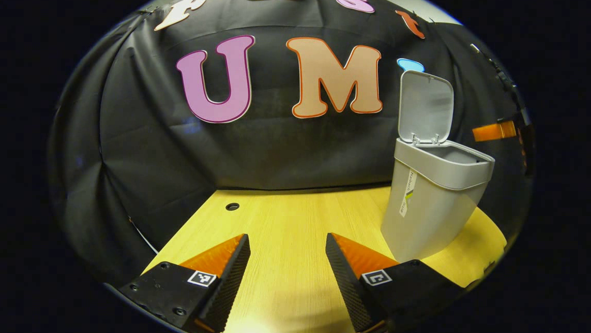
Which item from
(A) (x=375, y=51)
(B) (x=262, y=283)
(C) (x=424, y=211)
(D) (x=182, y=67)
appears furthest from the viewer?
(A) (x=375, y=51)

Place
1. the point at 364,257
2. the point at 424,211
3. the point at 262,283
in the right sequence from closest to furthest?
the point at 364,257
the point at 424,211
the point at 262,283

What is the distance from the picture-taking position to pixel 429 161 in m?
0.195

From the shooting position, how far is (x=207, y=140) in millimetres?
478

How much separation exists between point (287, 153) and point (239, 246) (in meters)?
0.427

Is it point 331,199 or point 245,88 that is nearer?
point 245,88

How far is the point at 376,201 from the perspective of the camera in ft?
1.658

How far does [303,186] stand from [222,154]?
1.014 feet

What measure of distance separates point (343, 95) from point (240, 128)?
0.338 m

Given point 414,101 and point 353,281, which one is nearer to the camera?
point 353,281

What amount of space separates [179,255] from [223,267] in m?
0.381

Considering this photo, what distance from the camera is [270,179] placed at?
22.61 inches

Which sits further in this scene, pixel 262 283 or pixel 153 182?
pixel 153 182

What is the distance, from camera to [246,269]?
28.8 cm

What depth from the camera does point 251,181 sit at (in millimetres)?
577

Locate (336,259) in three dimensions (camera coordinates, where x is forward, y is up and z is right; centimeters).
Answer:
(10.7, -8.2, 3.3)

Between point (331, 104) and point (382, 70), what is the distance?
24.9 cm

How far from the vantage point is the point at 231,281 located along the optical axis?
77 millimetres

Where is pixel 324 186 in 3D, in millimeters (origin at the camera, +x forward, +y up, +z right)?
(584, -80, 104)

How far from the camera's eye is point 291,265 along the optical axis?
0.982 feet

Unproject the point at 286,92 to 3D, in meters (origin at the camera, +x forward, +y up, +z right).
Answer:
(0.437, 0.244, -0.024)

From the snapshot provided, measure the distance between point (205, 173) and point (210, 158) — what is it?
0.089 metres

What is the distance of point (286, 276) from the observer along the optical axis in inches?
10.63
